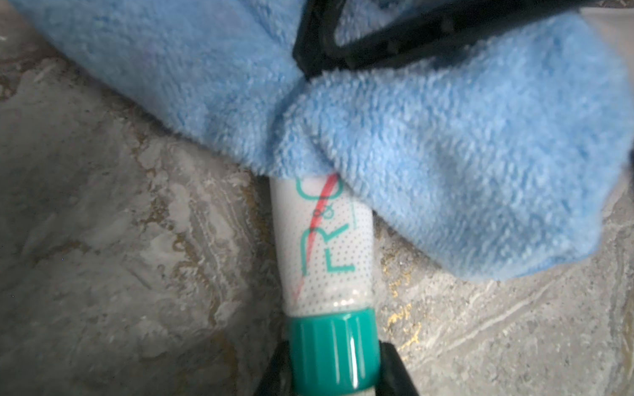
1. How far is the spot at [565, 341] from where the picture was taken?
0.118 m
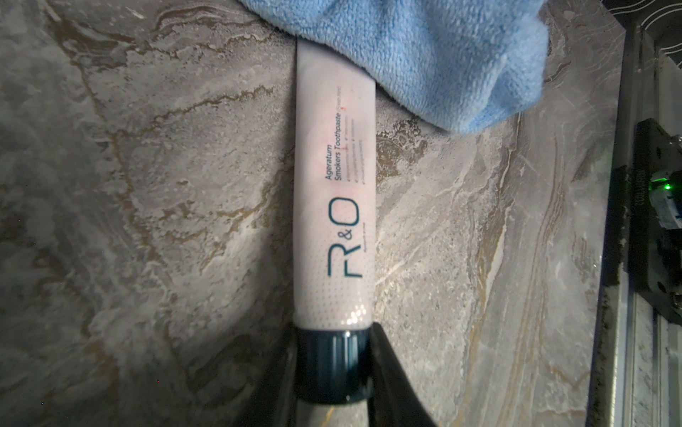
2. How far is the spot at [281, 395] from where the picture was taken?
0.060 m
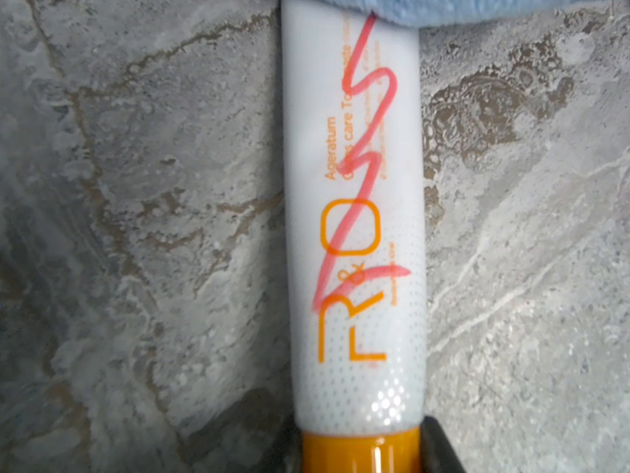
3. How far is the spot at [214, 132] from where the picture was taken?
0.120 m
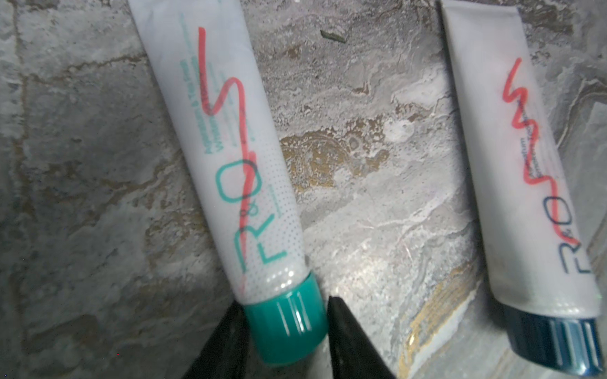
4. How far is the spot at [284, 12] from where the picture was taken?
0.116 m
